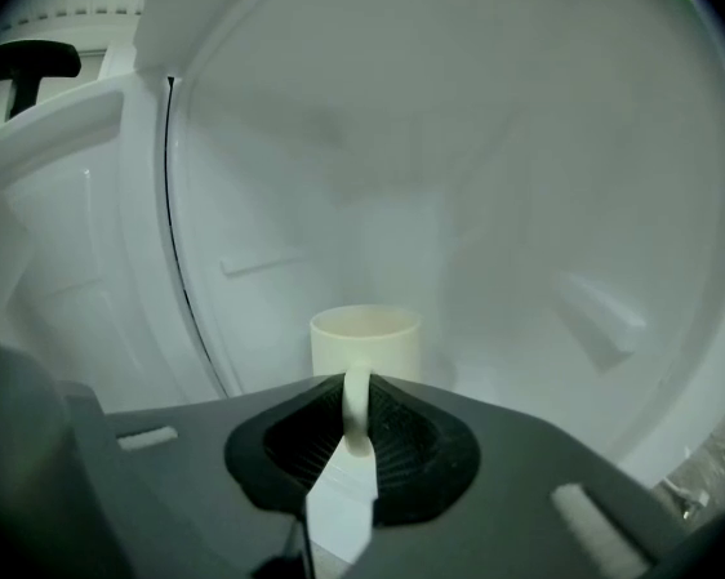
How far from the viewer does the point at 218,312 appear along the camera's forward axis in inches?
6.45

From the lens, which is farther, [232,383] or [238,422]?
[232,383]

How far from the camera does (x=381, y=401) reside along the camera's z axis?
91mm

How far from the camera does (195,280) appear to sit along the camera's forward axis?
14.5cm

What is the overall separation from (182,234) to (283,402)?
0.170 m

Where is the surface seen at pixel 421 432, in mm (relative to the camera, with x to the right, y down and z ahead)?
(22, 55, 63)

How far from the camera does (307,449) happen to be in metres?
0.072

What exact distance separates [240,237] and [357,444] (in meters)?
0.193

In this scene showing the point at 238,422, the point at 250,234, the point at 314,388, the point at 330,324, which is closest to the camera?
the point at 238,422

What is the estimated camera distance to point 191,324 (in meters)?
0.152

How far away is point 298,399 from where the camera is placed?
3.03 inches

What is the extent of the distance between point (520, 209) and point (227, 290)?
0.303 metres

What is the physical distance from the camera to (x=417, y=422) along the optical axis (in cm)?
6.7

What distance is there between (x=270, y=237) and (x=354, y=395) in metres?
0.161

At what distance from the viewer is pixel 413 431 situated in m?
0.068

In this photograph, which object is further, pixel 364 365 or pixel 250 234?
pixel 250 234

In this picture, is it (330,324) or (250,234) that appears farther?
(250,234)

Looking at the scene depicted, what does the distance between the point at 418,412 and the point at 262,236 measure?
189 mm

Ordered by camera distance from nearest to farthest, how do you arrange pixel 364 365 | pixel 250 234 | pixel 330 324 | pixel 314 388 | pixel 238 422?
pixel 238 422
pixel 314 388
pixel 364 365
pixel 330 324
pixel 250 234

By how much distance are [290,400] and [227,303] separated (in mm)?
141

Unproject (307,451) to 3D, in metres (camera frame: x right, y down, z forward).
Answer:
(-0.025, 0.073, 0.072)

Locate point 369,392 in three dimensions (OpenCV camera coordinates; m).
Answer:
(0.004, 0.057, 0.101)

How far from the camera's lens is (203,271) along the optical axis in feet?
0.489
